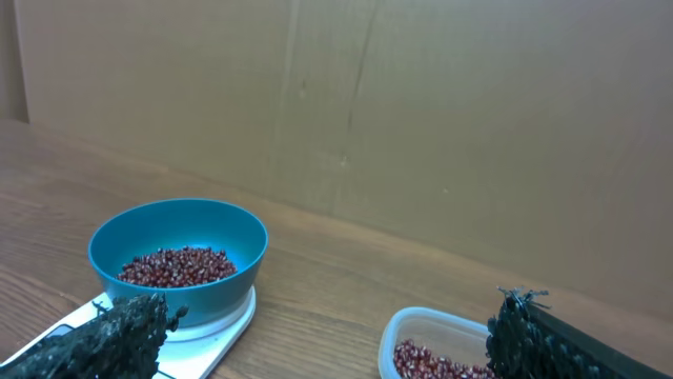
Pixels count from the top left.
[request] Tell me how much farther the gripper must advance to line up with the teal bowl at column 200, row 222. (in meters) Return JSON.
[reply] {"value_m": 0.299}
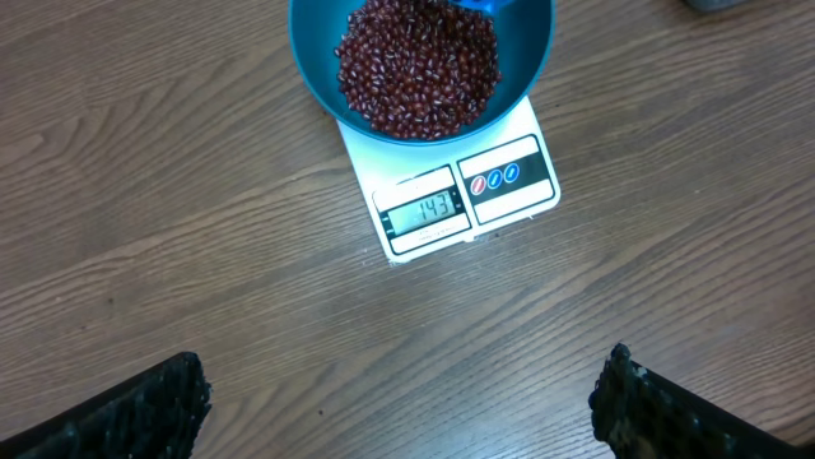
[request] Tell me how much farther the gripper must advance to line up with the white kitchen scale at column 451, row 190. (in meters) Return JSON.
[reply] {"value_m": 0.246}
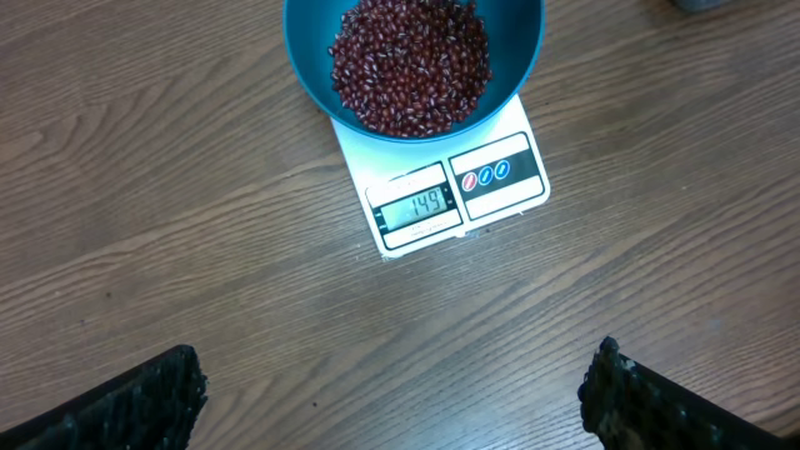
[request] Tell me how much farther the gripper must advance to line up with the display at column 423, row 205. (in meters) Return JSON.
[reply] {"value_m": 0.241}
